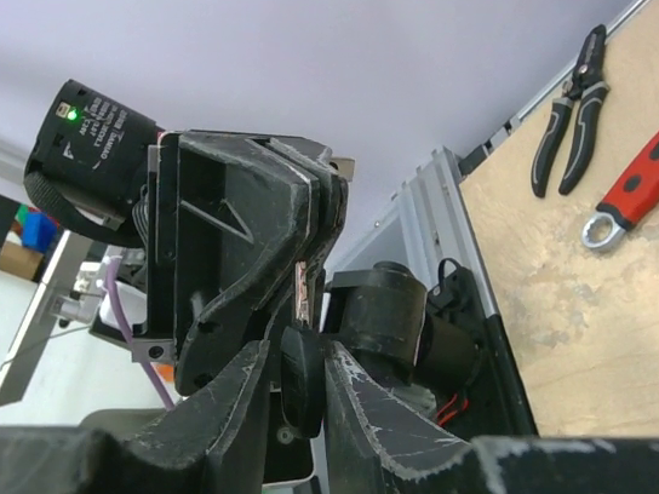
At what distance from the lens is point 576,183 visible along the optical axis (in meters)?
0.465

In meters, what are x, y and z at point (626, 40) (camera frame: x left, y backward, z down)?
(-0.264, -0.486, -0.184)

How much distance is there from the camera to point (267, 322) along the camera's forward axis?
18.5cm

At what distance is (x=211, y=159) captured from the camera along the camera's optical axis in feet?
0.581

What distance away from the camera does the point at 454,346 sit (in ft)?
1.458

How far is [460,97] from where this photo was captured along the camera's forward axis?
622mm

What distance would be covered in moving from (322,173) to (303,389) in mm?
52

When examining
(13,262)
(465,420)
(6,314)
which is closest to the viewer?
(465,420)

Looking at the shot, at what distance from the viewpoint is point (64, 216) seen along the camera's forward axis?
247 millimetres

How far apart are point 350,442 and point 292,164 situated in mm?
84

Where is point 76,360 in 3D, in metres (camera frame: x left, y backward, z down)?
(1.342, -2.692, 0.601)

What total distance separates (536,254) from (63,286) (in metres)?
0.964

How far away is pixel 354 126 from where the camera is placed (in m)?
0.643

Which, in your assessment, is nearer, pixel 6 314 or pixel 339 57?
pixel 339 57

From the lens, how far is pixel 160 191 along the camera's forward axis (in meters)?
0.185

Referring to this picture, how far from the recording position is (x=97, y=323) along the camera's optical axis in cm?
51.1

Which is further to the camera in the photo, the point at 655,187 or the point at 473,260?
the point at 473,260

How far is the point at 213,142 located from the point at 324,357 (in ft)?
0.281

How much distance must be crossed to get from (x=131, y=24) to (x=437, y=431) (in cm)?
58.0

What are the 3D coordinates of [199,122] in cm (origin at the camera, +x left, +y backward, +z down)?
(15.7, -62.8, -14.9)

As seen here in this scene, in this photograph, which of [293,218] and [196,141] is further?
[196,141]

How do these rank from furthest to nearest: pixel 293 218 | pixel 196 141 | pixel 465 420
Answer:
pixel 465 420 > pixel 196 141 > pixel 293 218

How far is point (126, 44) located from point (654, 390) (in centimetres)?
57.0
